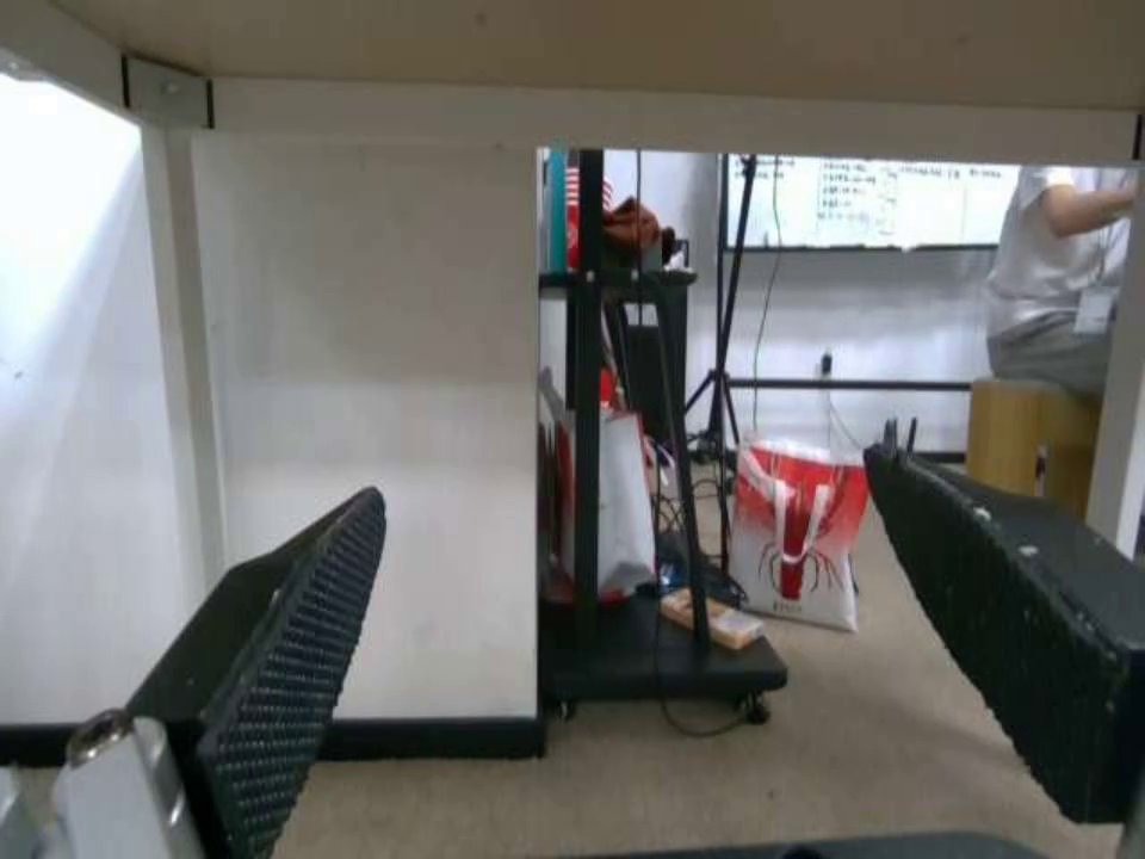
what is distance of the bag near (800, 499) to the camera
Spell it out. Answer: one hundred twenty-eight centimetres
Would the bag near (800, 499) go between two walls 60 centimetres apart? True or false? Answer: true
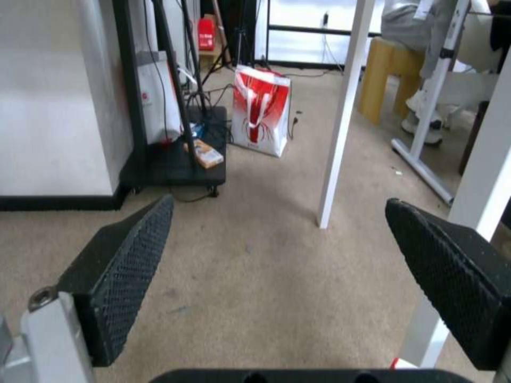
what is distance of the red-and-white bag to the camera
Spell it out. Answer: one hundred twenty-eight centimetres
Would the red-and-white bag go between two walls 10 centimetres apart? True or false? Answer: false
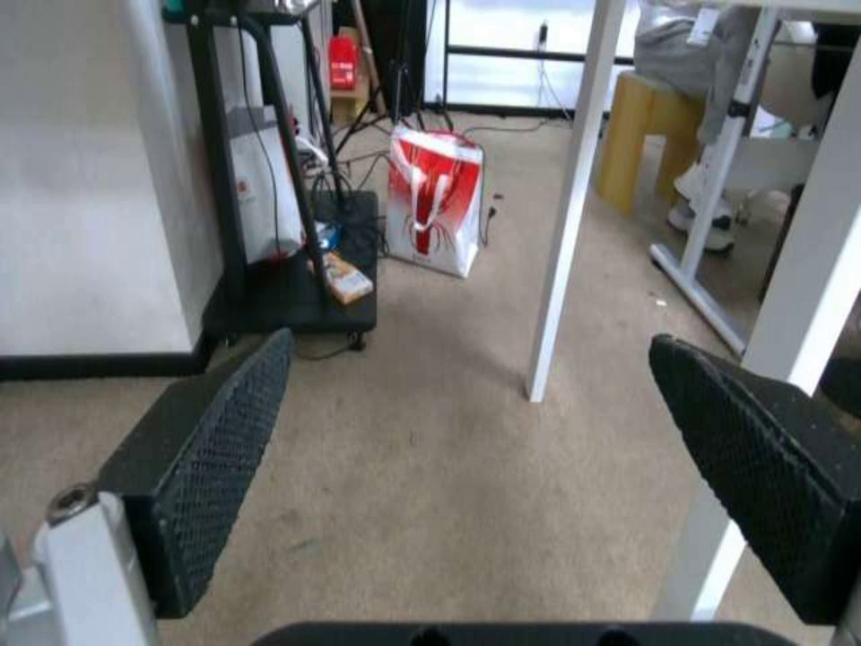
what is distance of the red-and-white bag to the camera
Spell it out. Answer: one hundred thirty centimetres
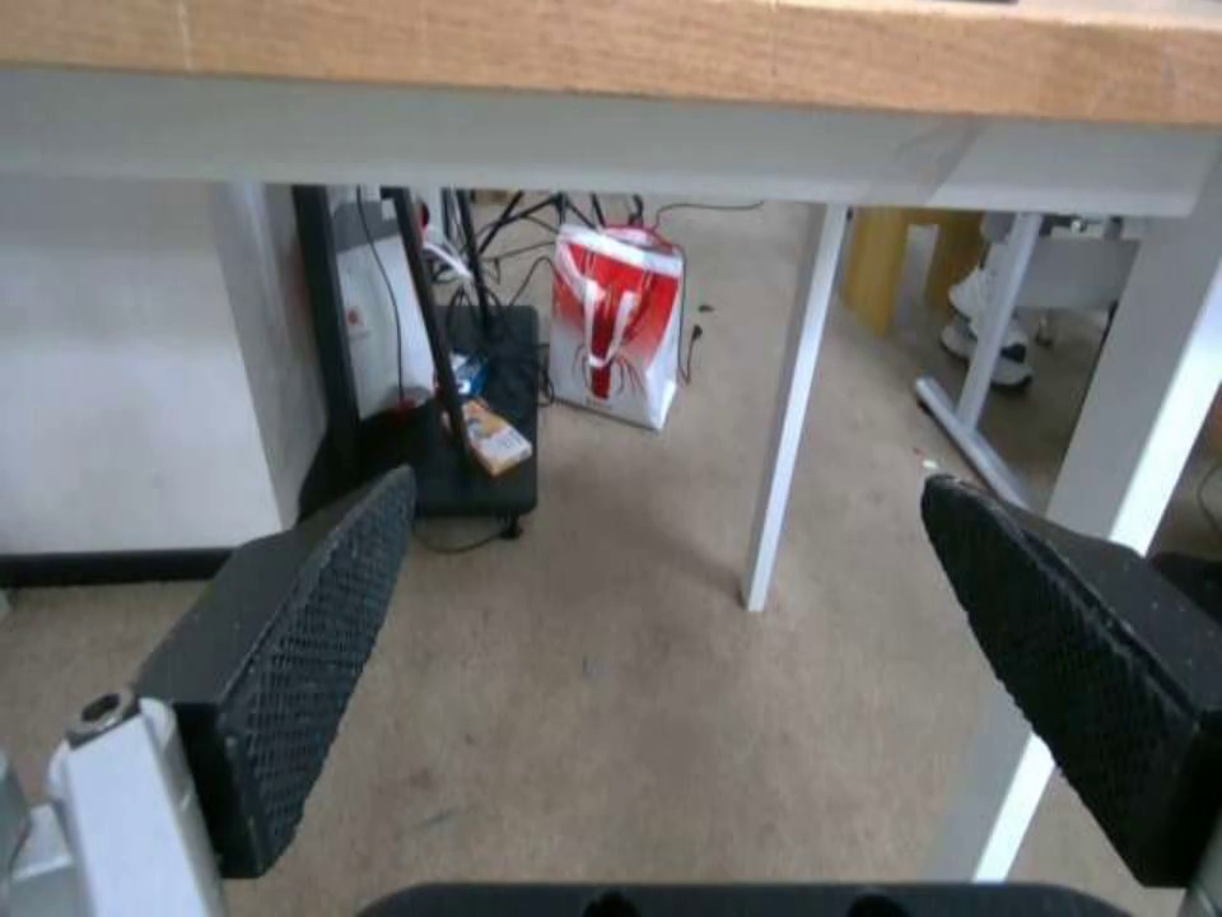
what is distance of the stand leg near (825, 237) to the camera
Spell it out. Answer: seventy-nine centimetres
